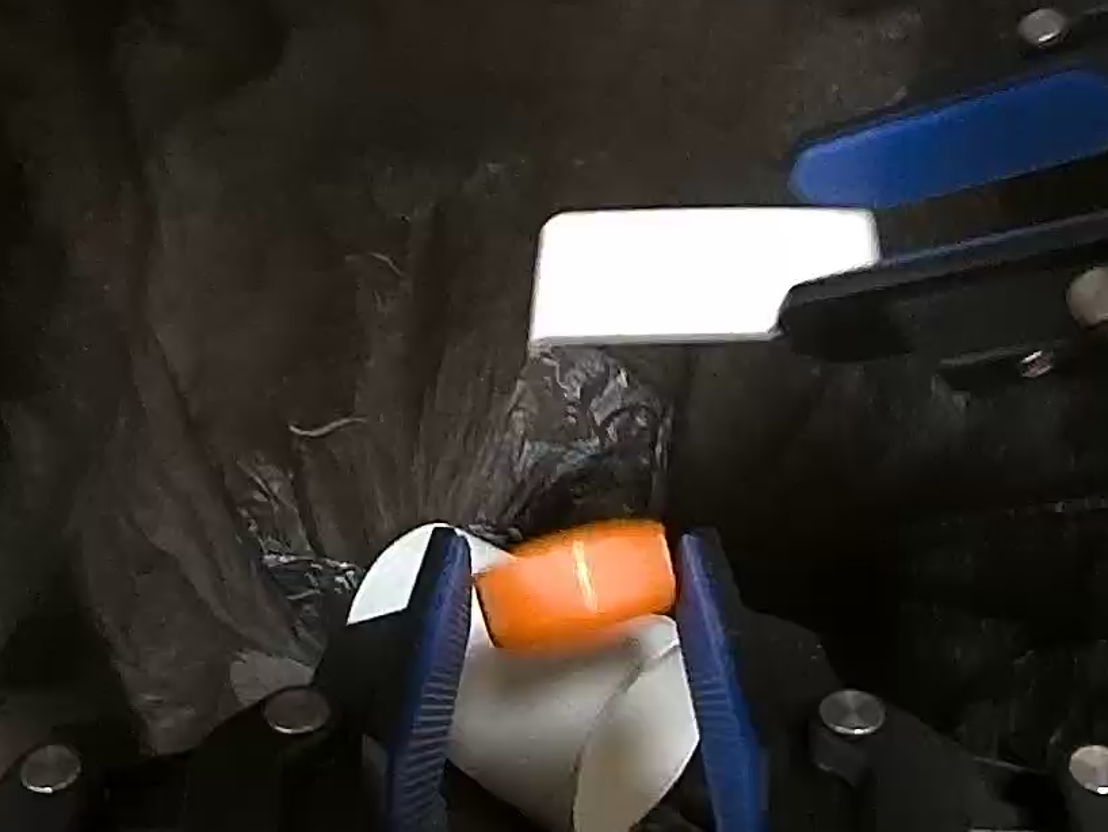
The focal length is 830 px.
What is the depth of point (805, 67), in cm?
18.2
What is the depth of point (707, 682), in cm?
9.2
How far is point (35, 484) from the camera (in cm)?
10.7
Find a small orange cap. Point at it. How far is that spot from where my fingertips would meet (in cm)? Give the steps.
Where the fingertips would meet: pixel (573, 567), depth ≈ 13.1 cm
Small orange cap: pixel (585, 581), depth ≈ 11.2 cm
Forward = object depth - fingertip depth = 11.2 - 13.1 = -1.9 cm
Right of the fingertips ≈ 0.2 cm
Down from the fingertips ≈ -0.3 cm
Straight-line distance = √(forward² + right² + down²) = √((-1.9)² + 0.2² + (-0.3)²) = 1.9 cm
